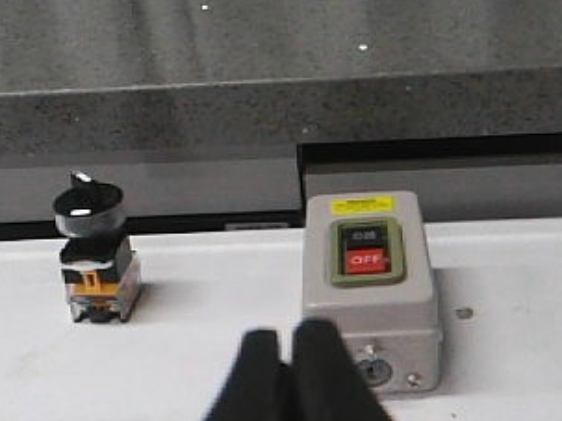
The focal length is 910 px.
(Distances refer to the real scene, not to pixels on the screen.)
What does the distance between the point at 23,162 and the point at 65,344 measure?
131 millimetres

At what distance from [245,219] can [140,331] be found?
0.377 ft

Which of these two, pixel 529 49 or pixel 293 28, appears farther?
pixel 293 28

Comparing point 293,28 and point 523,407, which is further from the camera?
point 293,28

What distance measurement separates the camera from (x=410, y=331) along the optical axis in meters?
0.39

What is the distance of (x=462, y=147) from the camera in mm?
518

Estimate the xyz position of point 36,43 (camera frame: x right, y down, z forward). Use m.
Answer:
(-0.159, -0.108, 0.588)

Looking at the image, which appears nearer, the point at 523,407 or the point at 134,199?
the point at 523,407

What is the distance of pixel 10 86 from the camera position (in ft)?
1.69

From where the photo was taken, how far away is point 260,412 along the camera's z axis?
91 mm

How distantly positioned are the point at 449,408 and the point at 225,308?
0.431 feet

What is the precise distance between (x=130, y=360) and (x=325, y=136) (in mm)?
160

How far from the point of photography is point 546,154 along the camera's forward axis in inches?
20.21

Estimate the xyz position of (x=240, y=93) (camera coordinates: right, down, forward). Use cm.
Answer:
(-2.2, -6.4, 49.5)

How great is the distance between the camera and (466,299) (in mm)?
462

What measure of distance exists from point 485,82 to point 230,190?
0.16 m

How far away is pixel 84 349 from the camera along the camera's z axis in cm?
45.2

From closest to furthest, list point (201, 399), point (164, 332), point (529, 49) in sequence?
point (201, 399) < point (164, 332) < point (529, 49)

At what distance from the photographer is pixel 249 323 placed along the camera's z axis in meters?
0.46

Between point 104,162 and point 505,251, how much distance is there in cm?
23.3

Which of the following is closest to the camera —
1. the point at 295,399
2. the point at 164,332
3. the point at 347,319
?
the point at 295,399

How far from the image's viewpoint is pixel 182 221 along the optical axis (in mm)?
555

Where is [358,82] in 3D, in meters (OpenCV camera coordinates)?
(0.042, -0.069, 0.486)
